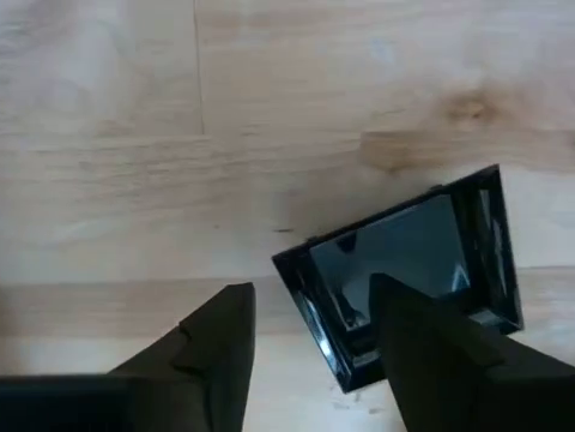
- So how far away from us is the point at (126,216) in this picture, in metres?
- Somewhere near 0.117 metres.
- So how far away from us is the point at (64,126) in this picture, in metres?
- Somewhere near 0.103 metres.
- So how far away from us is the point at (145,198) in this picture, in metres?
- Somewhere near 0.115 metres.
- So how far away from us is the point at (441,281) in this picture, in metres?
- Somewhere near 0.119 metres.
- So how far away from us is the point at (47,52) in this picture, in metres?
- Somewhere near 0.095 metres.
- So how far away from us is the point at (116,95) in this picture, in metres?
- Somewhere near 0.101 metres.
